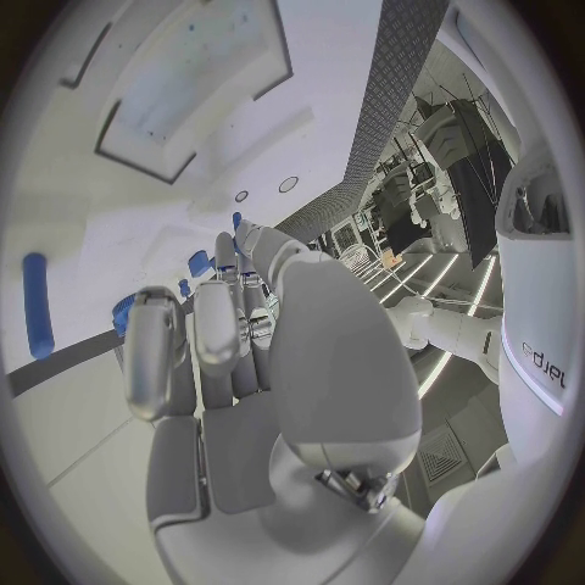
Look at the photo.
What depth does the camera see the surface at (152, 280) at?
15.2 centimetres
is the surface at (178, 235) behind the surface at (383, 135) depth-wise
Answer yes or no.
No
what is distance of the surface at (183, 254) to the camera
15.1 centimetres
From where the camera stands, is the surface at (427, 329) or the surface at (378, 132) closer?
The surface at (378, 132)
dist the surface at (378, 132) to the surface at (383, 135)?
1.9 centimetres
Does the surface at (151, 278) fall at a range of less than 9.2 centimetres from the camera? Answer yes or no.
No
